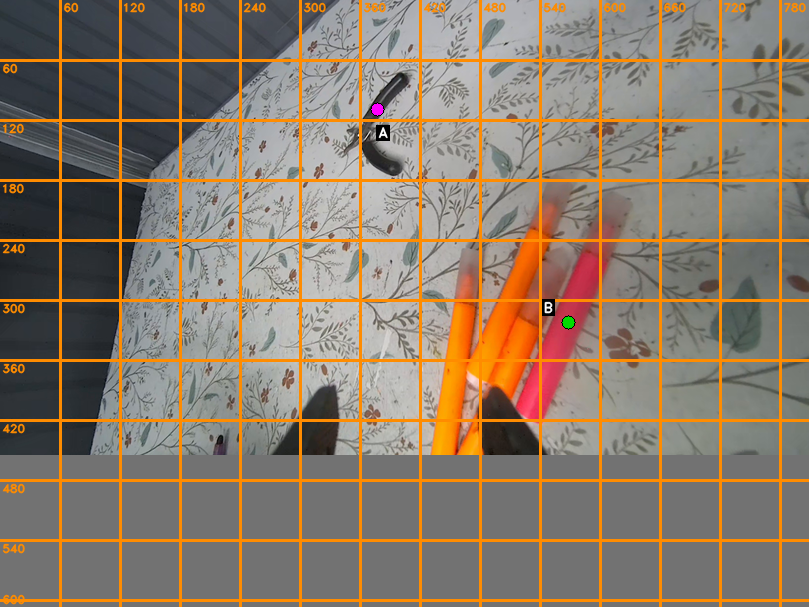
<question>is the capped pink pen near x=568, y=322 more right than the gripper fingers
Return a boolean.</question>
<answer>true</answer>
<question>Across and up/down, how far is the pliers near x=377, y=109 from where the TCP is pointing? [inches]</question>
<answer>Roughly 1.1 inches to the left and 1.1 inches up.</answer>
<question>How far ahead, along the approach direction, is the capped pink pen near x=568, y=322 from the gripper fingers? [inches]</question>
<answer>3.1 inches or so.</answer>
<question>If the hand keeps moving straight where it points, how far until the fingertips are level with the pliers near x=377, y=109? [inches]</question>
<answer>11.2 inches in the pointing direction.</answer>
